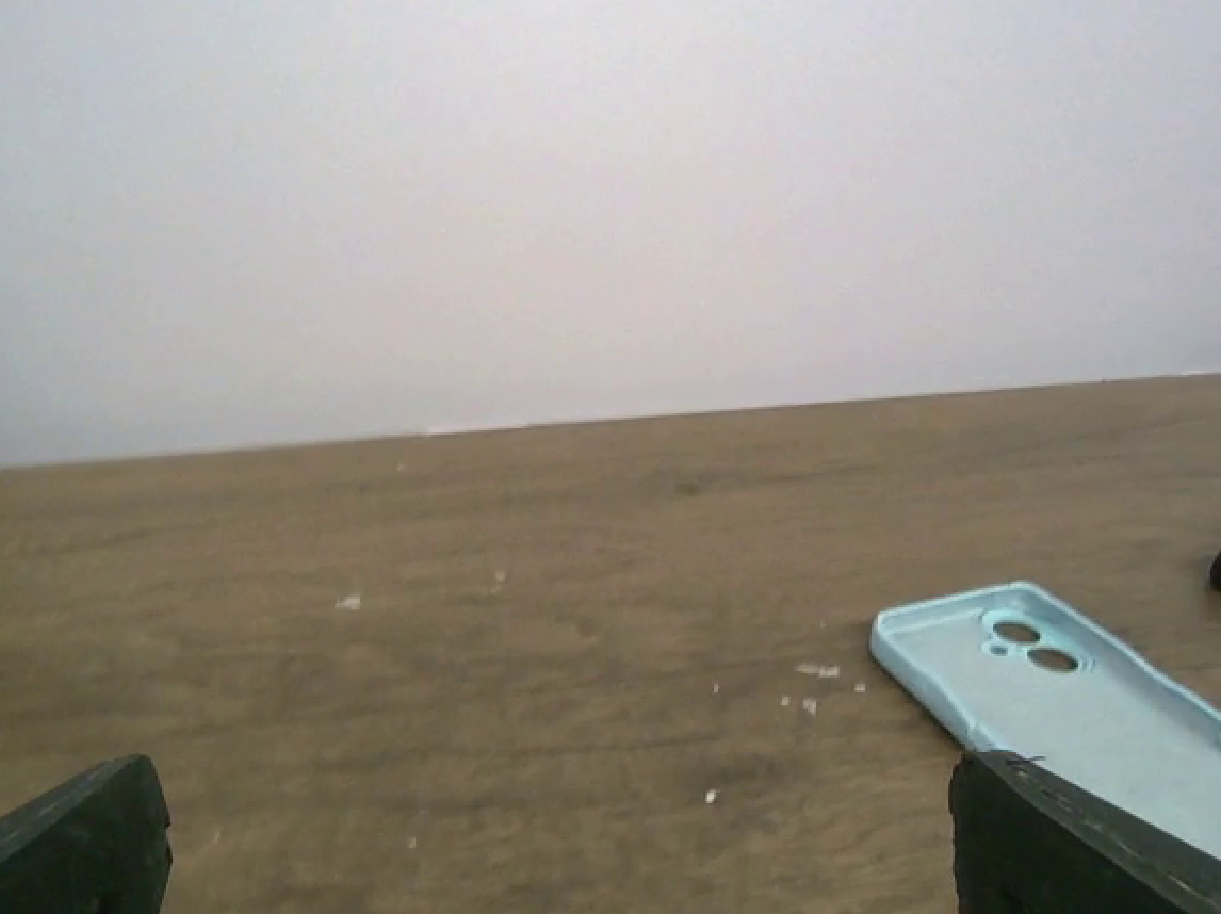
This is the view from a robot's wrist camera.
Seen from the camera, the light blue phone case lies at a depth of 0.294 m.
